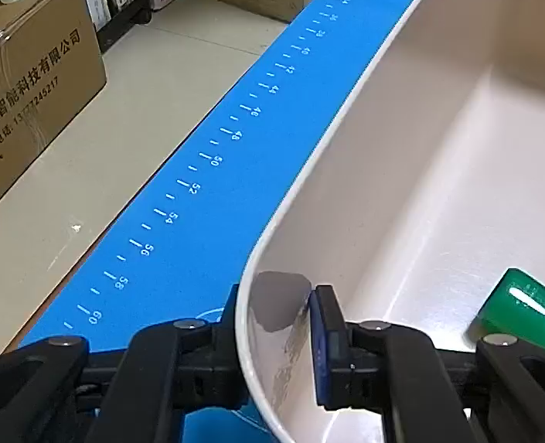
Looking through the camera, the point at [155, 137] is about 90.5 cm away.
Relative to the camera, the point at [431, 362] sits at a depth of 8.8 cm.
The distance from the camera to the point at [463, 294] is 23.6 cm.
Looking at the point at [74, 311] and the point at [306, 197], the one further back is the point at [74, 311].
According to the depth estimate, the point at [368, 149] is 15.8 cm from the camera.
